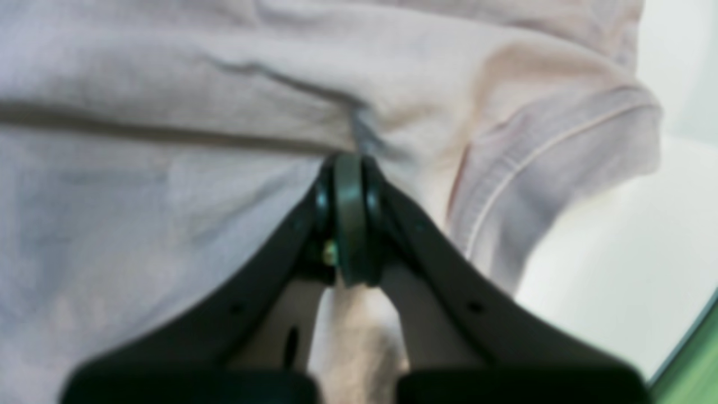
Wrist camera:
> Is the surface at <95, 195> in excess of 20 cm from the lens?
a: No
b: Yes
a
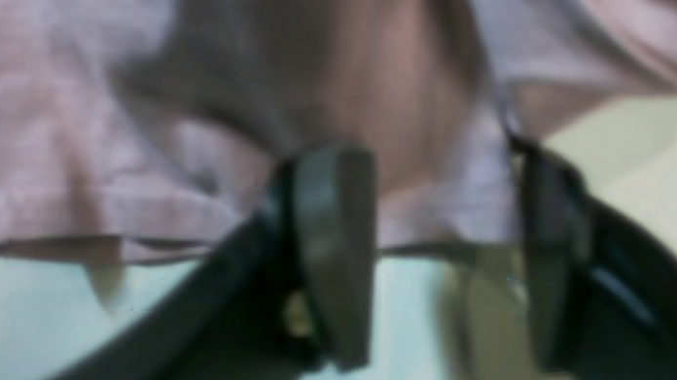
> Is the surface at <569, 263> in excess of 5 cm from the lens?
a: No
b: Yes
b
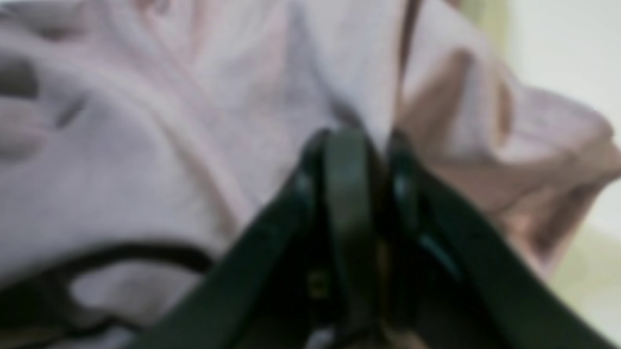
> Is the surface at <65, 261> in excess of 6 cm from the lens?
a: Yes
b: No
a
